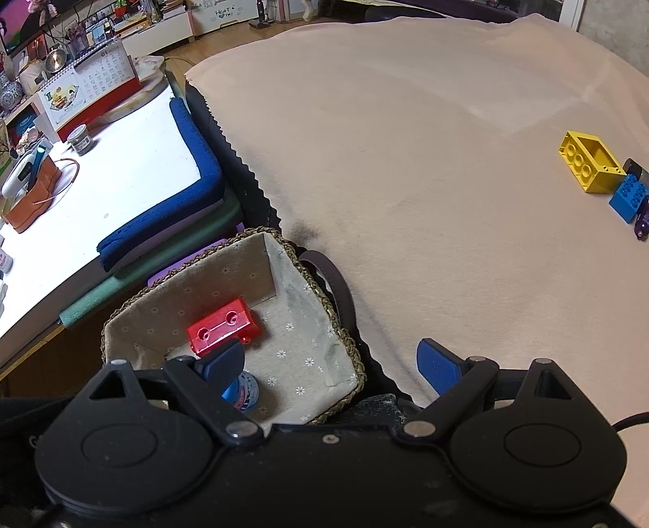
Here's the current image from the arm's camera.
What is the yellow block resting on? A beige cloth surface.
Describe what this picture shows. A black gripper with blue pads reaches over a fabric-lined basket holding a red block, between a cluttered white desk and a large beige cloth surface with a few colorful items on it.
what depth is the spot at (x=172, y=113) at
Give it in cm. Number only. 50.5
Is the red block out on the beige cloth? No, it's in the basket.
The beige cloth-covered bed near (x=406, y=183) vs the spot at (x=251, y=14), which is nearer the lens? beige cloth-covered bed near (x=406, y=183)
